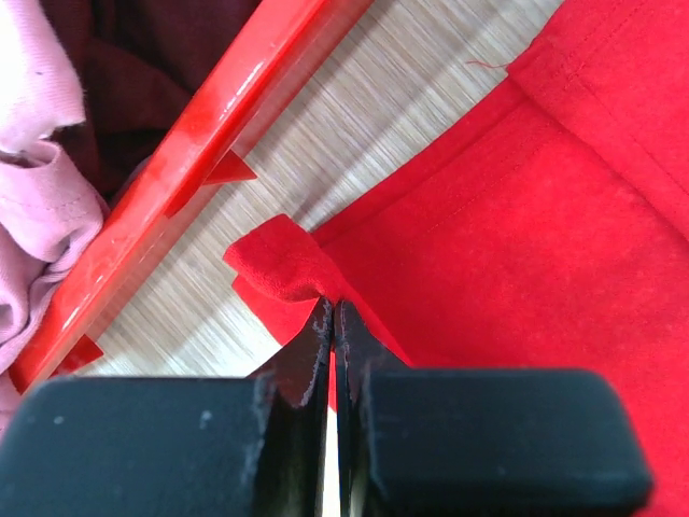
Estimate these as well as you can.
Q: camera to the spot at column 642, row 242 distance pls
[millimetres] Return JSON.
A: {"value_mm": 167}
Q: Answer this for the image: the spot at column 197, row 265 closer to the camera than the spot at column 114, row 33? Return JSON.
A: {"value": false}
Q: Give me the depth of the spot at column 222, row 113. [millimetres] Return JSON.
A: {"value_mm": 123}
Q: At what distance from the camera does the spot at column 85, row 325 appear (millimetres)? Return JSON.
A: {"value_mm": 164}
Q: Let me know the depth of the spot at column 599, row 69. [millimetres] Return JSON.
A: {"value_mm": 155}
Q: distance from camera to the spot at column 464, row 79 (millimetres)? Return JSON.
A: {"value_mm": 173}
